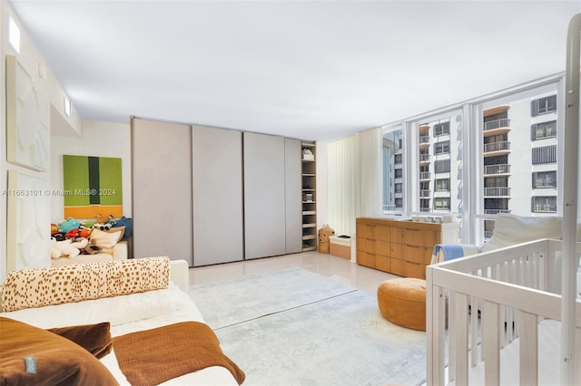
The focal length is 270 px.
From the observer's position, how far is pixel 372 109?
3.74m

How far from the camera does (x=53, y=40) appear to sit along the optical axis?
210 cm

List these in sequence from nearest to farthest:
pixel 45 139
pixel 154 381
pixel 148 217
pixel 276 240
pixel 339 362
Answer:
pixel 154 381
pixel 339 362
pixel 45 139
pixel 148 217
pixel 276 240

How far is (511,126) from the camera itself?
3.26 m

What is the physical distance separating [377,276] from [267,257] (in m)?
2.10

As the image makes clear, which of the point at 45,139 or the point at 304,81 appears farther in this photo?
the point at 304,81

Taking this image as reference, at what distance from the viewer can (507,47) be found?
2.22 metres

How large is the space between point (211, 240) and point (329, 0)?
3822 millimetres

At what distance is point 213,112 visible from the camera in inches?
153

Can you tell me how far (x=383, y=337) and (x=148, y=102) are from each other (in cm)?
369

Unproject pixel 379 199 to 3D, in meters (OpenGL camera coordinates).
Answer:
(1.52, -0.12, -4.66)

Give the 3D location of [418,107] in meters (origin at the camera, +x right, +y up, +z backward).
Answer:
(1.74, 1.17, -3.69)

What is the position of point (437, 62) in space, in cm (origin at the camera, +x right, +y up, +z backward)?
(133, 118, -245)

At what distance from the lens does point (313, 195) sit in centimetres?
588

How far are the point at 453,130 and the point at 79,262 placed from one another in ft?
16.7

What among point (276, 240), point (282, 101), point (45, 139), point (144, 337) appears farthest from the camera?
point (276, 240)

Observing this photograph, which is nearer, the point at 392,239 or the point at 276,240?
the point at 392,239

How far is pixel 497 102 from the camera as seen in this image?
332 cm

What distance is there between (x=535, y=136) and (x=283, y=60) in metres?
2.94

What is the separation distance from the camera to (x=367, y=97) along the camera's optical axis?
3305mm

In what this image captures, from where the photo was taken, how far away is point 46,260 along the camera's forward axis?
2.37 meters

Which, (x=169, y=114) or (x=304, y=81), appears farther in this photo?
(x=169, y=114)

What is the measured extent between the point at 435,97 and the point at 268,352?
10.9ft
